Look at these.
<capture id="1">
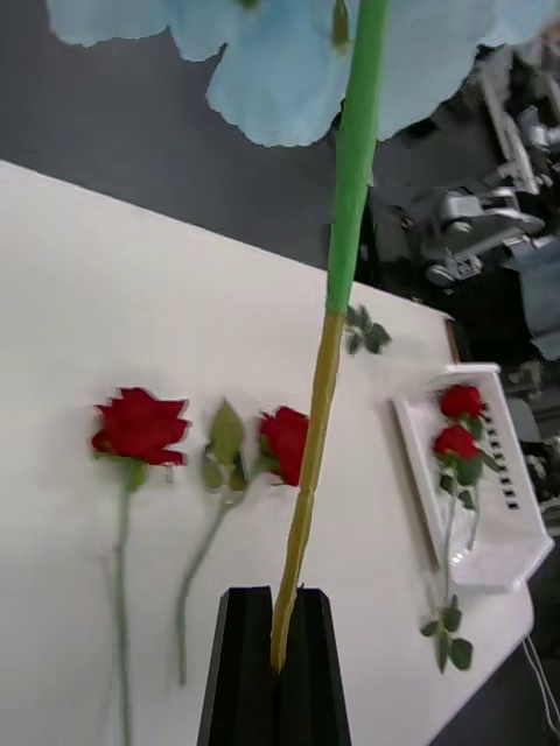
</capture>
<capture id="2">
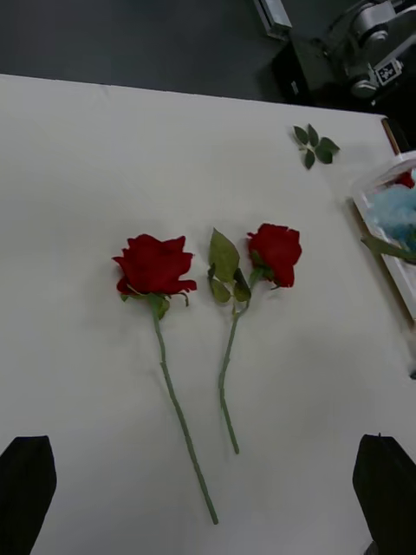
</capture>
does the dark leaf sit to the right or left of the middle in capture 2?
Right.
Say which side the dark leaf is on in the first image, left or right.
Right.
